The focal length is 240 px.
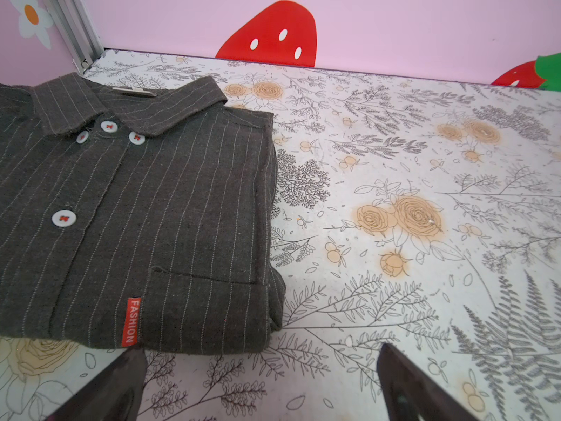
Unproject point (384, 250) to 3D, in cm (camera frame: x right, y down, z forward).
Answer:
(7.7, 2.9, 18.1)

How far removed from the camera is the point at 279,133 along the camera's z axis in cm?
24.6

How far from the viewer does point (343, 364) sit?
0.14 meters

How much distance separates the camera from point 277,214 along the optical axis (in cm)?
19.0

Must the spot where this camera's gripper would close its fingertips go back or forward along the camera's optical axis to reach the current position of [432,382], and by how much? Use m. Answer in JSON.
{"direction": "back", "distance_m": 0.019}

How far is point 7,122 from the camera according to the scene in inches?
7.27

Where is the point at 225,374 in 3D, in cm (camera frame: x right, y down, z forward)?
(-3.1, 8.5, 12.6)

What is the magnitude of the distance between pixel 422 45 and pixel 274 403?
0.44 meters

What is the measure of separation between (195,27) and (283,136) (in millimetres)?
237

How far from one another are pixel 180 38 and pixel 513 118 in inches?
17.51

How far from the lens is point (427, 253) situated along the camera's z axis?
7.22 inches

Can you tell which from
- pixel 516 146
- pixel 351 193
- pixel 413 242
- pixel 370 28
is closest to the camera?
pixel 413 242

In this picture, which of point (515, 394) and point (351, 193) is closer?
point (515, 394)

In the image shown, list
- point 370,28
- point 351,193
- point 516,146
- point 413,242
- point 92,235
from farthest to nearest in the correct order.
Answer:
point 370,28
point 516,146
point 351,193
point 413,242
point 92,235

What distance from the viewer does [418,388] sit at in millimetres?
71

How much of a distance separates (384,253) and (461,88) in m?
0.28

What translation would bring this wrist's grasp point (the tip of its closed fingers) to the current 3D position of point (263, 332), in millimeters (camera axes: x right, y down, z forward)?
(-3, 7, 33)

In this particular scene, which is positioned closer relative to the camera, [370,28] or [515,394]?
[515,394]

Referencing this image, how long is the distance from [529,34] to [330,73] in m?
0.28

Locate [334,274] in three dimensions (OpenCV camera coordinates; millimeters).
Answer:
(37, 42, 166)

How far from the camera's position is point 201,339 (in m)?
0.12

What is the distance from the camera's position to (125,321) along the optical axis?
4.68 inches

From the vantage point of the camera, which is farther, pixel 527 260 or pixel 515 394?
pixel 527 260

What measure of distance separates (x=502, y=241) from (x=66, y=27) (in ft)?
1.69

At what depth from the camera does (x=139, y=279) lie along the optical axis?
12.7 centimetres

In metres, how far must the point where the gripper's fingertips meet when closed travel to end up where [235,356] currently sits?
0.05

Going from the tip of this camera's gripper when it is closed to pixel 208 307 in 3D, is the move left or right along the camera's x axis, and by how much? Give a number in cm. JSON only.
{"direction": "left", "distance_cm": 3.3}
